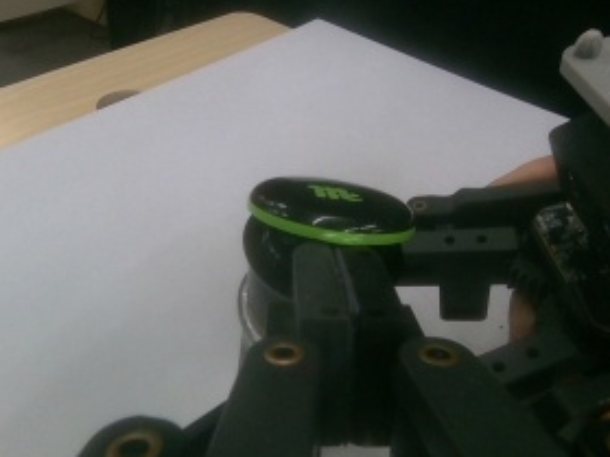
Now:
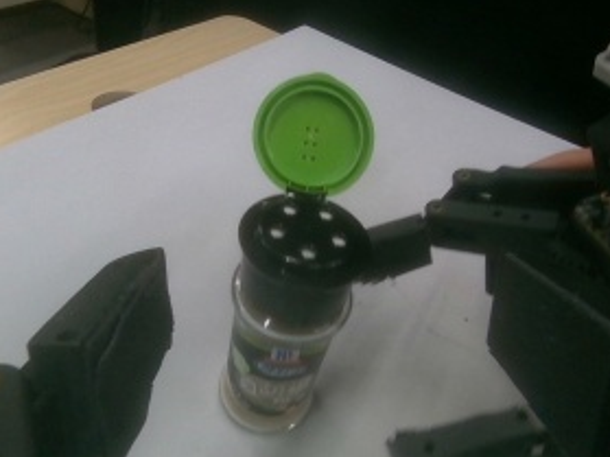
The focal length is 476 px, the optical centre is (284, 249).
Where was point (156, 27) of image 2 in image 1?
[169, 31]
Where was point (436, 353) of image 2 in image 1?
hidden
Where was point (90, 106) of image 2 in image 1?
[95, 106]
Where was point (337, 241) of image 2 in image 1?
moved
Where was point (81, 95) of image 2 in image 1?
[86, 95]
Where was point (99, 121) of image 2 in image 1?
[101, 121]
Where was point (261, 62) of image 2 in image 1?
[270, 57]
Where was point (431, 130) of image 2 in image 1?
[451, 122]
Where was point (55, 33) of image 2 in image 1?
[71, 41]
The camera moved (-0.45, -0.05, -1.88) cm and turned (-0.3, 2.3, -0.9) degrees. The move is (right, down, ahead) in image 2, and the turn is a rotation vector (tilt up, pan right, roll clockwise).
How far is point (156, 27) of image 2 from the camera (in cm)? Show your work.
Match in image 1: (169, 31)
Lens distortion: small
Corrected for the turn = (169, 31) rotated by (0.3, -2.3, 0.9) degrees = (152, 24)
Shift in x = 152 - 156 = -4 px, too small to triangulate
Depth by eye ~ 134.2 cm
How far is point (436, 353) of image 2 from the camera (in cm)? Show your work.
Match in image 1: hidden, so can't triangulate
Depth by eye ~ 25.3 cm
